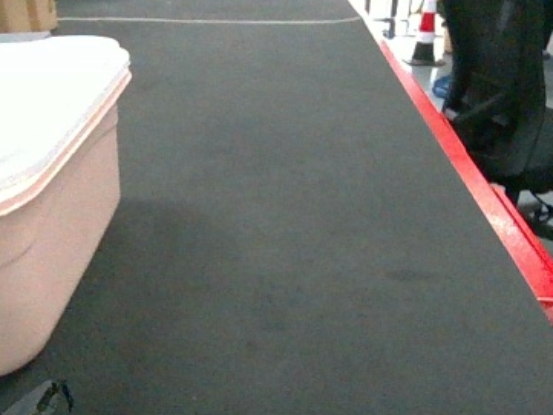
Prompt: Depth to pixel (235, 75), please. Measure in cm. Just the number.
Response: 111.3

Prompt: I'd like the distance from the camera to pixel (0, 182). Measure in cm. Just the number.
Response: 33.0

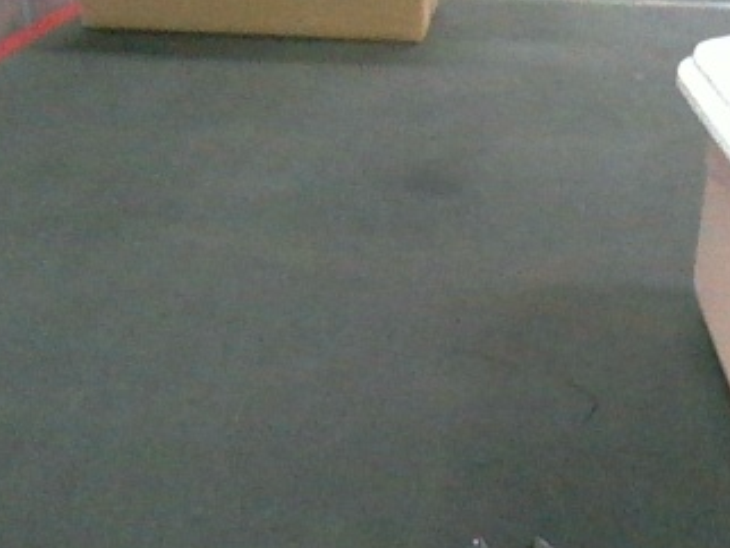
Prompt: Depth to pixel (372, 243), please. Measure in cm. Just the number.
Response: 67.8

Prompt: I'd like the distance from the camera to pixel (159, 420). Measure in cm. Just the number.
Response: 48.1

